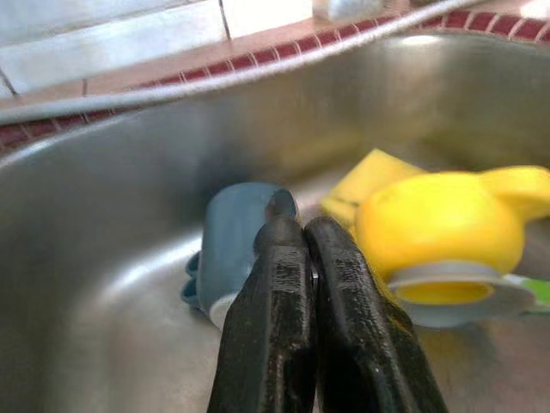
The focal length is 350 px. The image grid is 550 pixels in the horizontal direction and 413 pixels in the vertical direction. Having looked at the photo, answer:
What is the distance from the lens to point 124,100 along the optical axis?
23.9 centimetres

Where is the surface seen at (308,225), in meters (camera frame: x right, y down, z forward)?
(0.008, 0.006, 0.091)

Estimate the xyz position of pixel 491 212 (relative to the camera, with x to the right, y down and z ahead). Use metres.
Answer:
(0.119, 0.005, 0.193)

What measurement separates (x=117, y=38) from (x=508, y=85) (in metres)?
0.311

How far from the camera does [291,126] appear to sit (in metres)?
0.296

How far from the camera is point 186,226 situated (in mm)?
305

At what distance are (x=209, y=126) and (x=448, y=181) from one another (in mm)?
173

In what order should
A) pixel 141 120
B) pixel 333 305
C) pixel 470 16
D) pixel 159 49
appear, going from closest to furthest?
1. pixel 333 305
2. pixel 141 120
3. pixel 470 16
4. pixel 159 49

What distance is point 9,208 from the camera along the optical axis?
0.218 metres

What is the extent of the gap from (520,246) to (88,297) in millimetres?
302

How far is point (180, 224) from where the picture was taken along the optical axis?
0.303m

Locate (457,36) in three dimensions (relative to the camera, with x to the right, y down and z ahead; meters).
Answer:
(0.143, -0.134, 0.276)

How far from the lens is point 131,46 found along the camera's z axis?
295 mm

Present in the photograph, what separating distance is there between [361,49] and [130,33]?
193 millimetres

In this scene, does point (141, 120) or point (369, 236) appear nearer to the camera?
point (369, 236)

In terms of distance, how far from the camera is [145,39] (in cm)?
29.7

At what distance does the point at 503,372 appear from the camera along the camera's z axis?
21.9 cm

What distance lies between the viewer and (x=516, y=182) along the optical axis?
0.614 feet

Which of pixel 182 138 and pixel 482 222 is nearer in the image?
pixel 482 222

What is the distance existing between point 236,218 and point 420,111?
0.650 ft

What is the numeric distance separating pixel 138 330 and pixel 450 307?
9.17 inches

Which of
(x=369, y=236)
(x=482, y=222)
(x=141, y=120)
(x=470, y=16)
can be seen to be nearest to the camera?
(x=482, y=222)

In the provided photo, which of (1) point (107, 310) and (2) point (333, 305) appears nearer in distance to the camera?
(2) point (333, 305)
